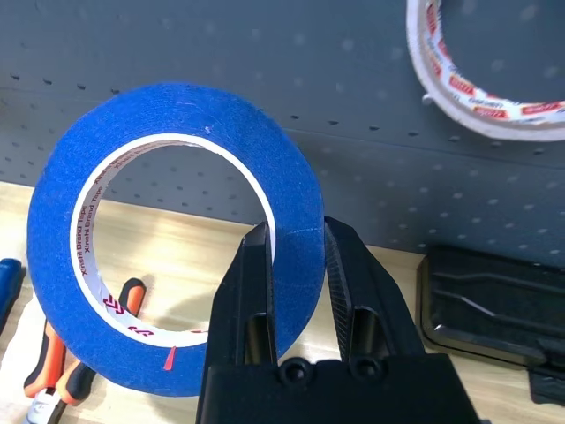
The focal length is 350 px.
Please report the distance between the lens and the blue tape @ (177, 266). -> 31.0 cm
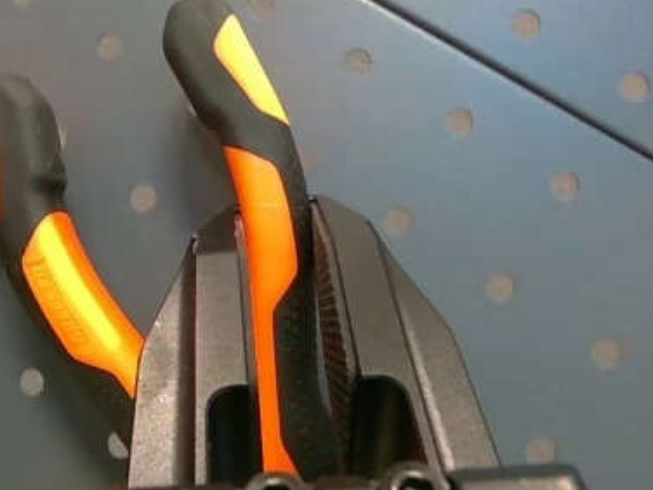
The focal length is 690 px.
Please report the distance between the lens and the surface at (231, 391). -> 8.6 cm
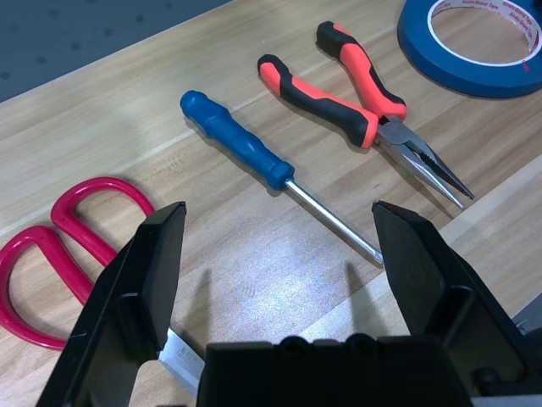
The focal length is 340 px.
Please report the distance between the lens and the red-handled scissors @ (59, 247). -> 18.5 cm
